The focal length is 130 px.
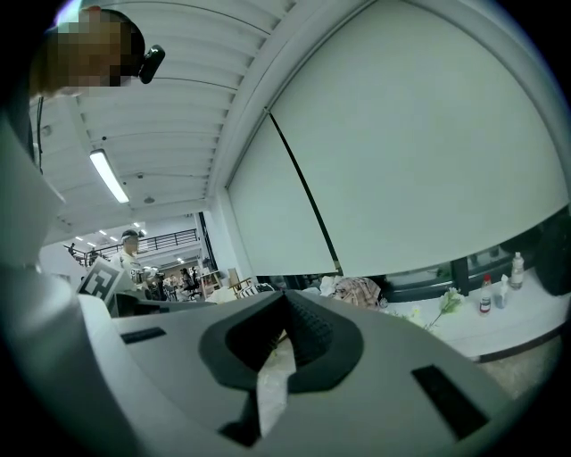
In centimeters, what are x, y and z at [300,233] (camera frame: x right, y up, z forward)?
(15.4, -6.8, 130.0)

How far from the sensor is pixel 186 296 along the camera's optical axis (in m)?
4.065

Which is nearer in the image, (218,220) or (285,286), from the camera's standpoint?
(285,286)

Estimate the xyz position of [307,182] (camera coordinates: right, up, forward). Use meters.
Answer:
(0.199, 0.380, 1.125)

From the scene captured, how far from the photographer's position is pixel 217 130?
1.707m

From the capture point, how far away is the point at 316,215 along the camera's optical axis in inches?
44.02

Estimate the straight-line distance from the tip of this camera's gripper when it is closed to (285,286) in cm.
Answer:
177.7

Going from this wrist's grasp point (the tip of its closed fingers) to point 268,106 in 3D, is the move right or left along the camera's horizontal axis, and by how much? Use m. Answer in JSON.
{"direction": "left", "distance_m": 0.184}

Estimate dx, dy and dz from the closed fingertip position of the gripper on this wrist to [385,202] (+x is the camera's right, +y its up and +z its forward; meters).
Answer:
(0.620, 0.200, 0.591)

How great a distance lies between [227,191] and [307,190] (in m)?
2.113

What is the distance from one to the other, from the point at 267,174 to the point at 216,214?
6.439 feet

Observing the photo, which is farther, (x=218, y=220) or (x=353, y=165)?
(x=218, y=220)

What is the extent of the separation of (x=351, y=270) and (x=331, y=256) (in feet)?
0.639

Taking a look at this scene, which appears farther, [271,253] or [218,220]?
[218,220]

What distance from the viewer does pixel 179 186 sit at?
94.83 inches

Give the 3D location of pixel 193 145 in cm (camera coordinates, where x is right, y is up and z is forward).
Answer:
(-146.4, 131.0, 173.2)

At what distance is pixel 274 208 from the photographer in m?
1.541

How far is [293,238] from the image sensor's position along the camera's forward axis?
4.528 ft

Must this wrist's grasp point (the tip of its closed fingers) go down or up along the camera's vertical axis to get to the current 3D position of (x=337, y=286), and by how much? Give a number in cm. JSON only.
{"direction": "down", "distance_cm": 40.7}

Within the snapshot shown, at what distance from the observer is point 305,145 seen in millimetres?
1058

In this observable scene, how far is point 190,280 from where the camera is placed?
14.354ft

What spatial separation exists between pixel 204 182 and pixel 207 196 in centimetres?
49.3

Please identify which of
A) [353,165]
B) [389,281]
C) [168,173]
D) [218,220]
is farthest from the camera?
[218,220]

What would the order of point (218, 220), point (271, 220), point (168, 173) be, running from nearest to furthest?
point (271, 220)
point (168, 173)
point (218, 220)

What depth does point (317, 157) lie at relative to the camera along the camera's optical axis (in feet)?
3.273

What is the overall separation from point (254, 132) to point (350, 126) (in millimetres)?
1320

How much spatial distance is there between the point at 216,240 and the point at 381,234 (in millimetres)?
3588
